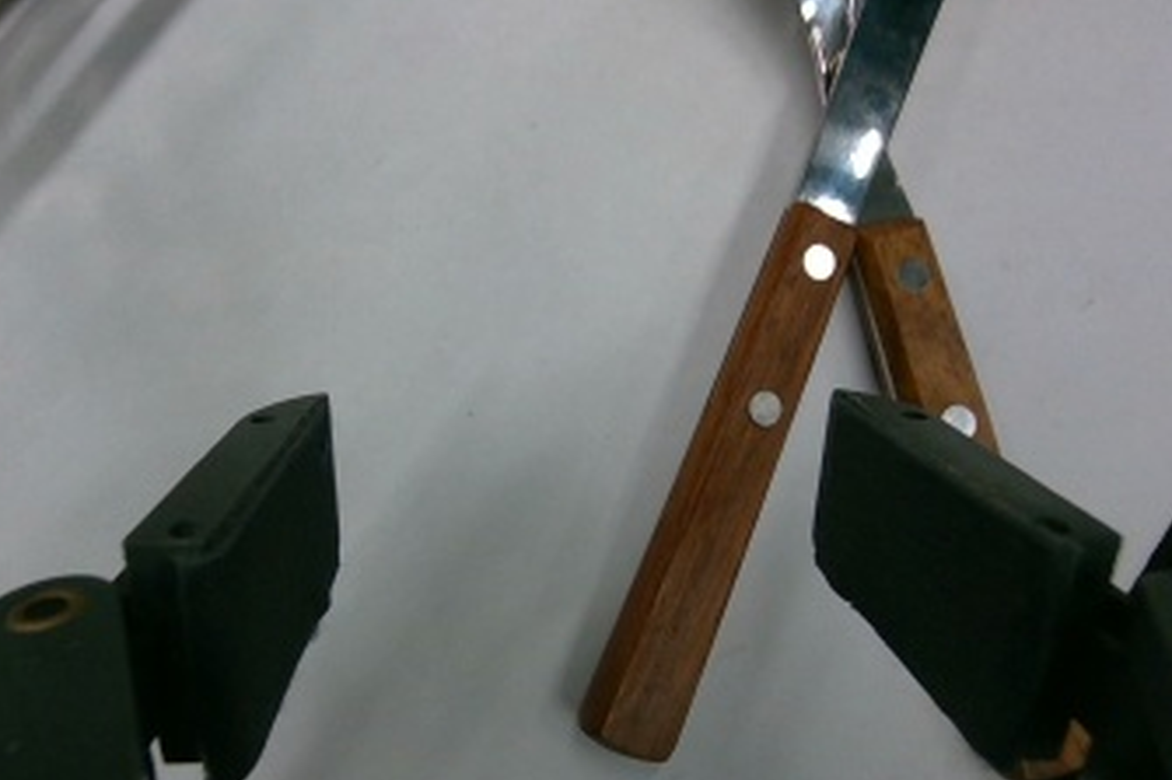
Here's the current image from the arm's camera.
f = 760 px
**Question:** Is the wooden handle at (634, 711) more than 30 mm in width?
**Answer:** No

